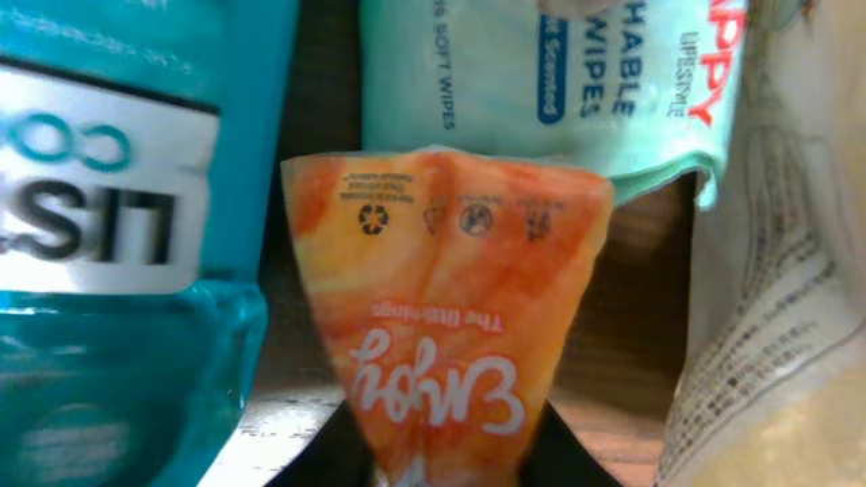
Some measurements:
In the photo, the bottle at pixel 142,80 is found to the left of the gripper.
